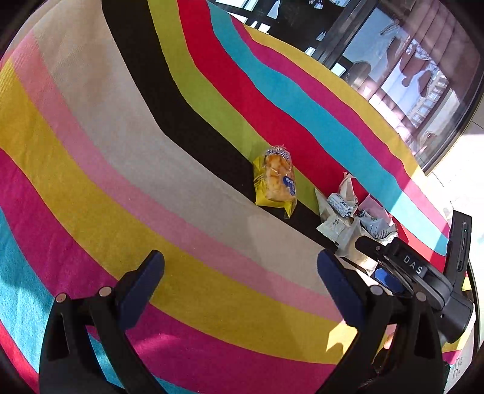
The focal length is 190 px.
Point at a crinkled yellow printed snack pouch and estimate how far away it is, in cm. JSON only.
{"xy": [274, 185], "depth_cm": 16.9}
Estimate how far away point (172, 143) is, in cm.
16.7
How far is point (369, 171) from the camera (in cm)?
27.2
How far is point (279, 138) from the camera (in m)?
0.24
